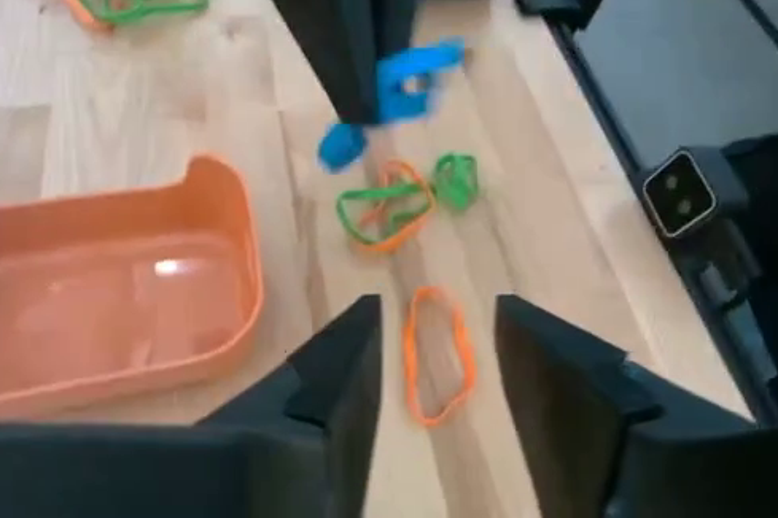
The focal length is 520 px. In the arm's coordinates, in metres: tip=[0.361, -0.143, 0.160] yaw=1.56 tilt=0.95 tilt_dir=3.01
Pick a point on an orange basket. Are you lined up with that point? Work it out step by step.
Orange basket: pixel (78, 301)
Spot straight below the gripper: (359, 465)
Offset right in the picture ~ -0.146 m
Offset up in the picture ~ 0.072 m
Picture right, in the arm's axes = (cos(yaw), sin(yaw)) = (cos(1.56), sin(1.56)) = (0.011, 1.000)
Picture up, in the arm's axes = (-sin(yaw), cos(yaw)) = (-1.000, 0.011)
Move = offset right * picture right + offset up * picture up = -0.146 * (0.011, 1.000) + 0.072 * (-1.000, 0.011) = (-0.074, -0.145) m
New position = tip + move = (0.361, -0.143) + (-0.074, -0.145) = (0.287, -0.288) m
Distance to move = sqrt((-0.074)**2 + (-0.145)**2) = 0.163 m
Lined up (within 0.02 m)? 0.163 >= 0.02, so no
